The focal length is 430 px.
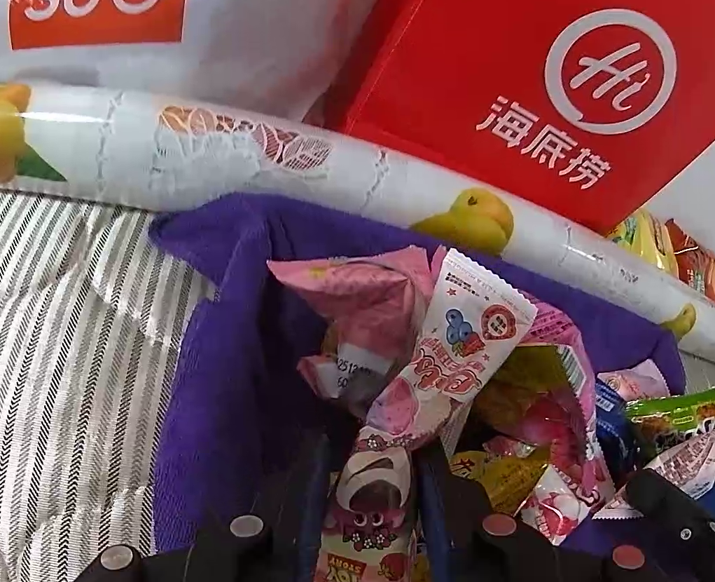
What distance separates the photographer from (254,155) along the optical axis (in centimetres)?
17.4

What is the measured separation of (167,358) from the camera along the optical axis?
0.548 ft

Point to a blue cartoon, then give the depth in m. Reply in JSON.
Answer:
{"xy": [458, 330], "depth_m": 0.132}

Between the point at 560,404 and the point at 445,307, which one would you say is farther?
the point at 560,404

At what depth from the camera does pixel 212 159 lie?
17.0cm

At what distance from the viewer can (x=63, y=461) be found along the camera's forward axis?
0.409 feet

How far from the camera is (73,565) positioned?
105 mm

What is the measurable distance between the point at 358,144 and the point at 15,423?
0.623ft

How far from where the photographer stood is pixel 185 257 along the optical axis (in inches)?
7.26

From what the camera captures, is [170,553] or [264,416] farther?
[264,416]

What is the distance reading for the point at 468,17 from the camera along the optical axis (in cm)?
17.4

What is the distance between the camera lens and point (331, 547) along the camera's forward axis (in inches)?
3.95

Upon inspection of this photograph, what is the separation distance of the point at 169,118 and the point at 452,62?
13.9 centimetres

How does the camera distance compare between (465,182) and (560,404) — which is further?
(465,182)

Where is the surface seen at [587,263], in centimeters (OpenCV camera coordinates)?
(14.4, -2.0, 24.3)

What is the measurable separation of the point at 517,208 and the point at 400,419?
0.151 metres

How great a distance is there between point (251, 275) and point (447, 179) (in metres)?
0.107

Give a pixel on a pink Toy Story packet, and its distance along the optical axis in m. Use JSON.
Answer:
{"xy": [363, 549], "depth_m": 0.099}

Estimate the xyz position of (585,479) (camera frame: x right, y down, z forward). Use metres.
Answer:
(0.110, 0.088, 0.171)
